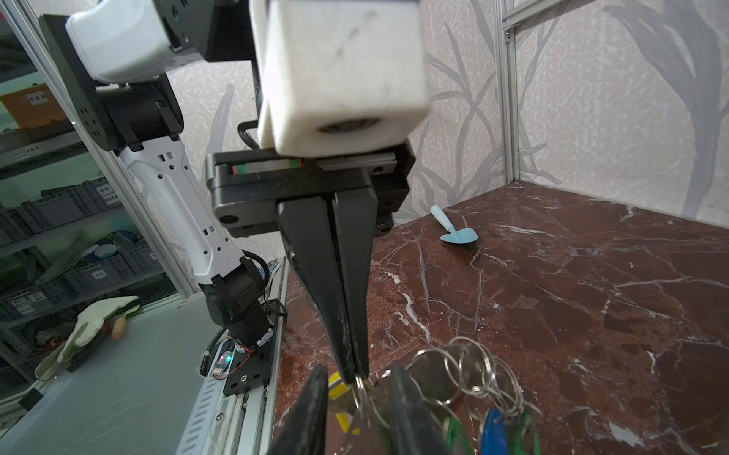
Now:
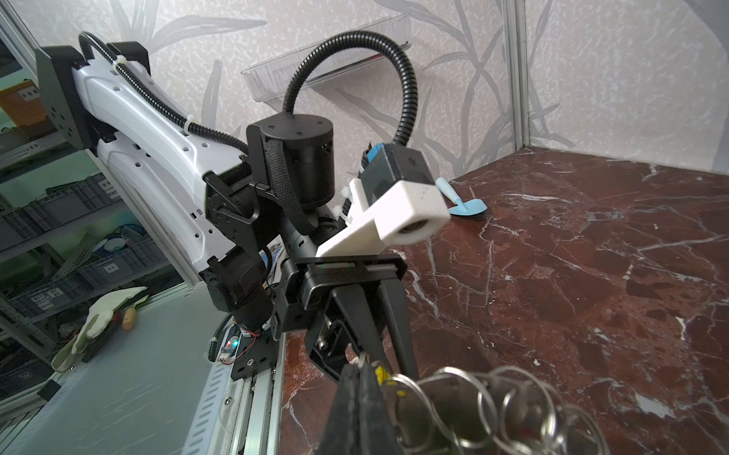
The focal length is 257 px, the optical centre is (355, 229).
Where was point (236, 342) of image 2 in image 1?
[229, 358]
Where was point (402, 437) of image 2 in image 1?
on the gripper
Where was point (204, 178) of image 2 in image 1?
moved
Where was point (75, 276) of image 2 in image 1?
[60, 280]
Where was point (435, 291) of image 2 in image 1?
[427, 316]
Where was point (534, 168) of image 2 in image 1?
[522, 202]
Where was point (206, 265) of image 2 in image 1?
[209, 282]
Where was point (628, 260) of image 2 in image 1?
[606, 295]
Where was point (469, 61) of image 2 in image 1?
[464, 99]
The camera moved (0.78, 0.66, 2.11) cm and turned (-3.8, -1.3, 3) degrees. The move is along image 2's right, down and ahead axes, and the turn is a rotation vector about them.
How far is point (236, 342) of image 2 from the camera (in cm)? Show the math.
In image 1: (229, 358)
Lens distortion: small, but non-square pixels can throw off triangulation
Depth ≈ 44.3 cm
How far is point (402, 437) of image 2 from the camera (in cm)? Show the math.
In image 1: it moves with the camera, so can't triangulate
Depth ≈ 8.4 cm
